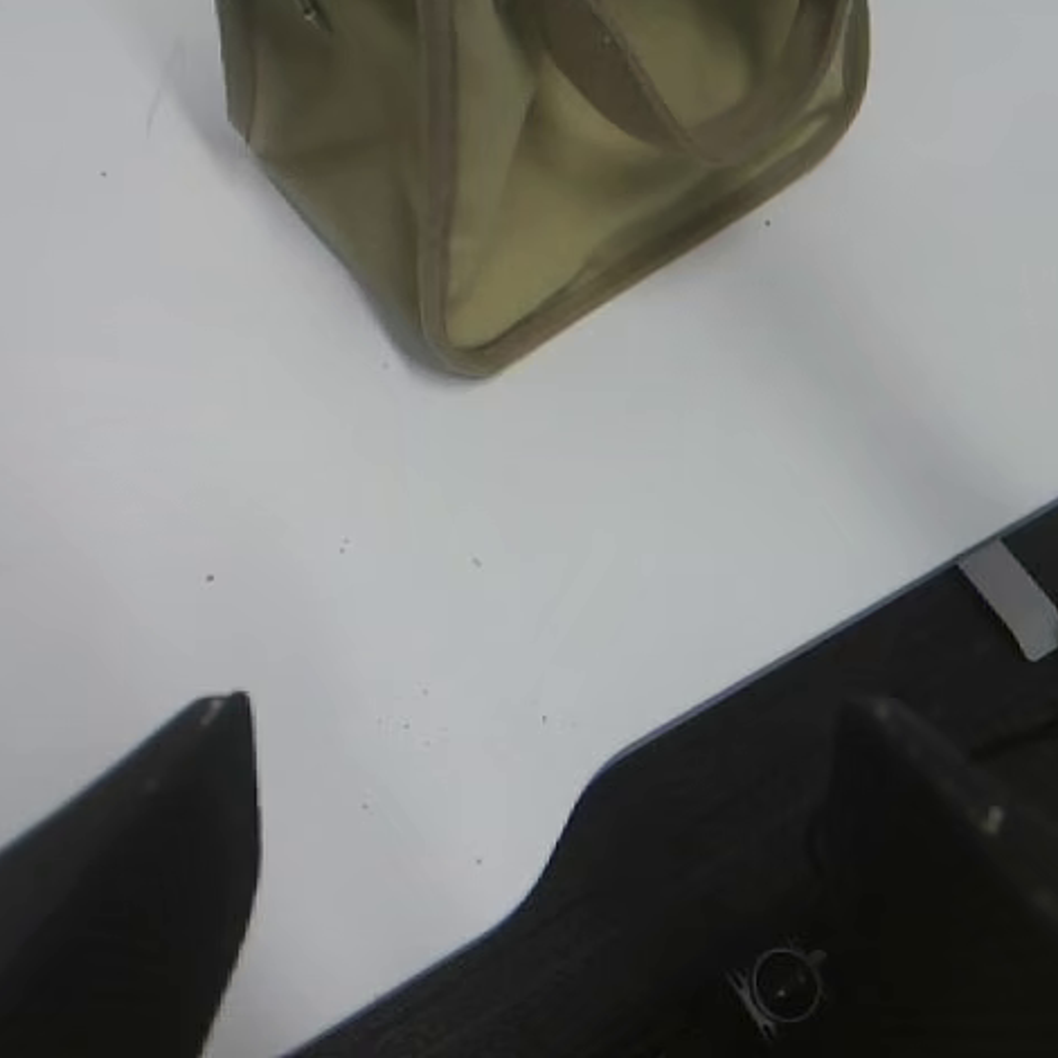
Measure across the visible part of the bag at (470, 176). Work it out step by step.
Actual size ~ 21.5 cm
Endpoints: (273, 176), (798, 176)
Apparent size = 798 - 273 = 525 px
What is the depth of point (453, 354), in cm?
40.1
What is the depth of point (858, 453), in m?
0.419
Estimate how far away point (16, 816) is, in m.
0.334
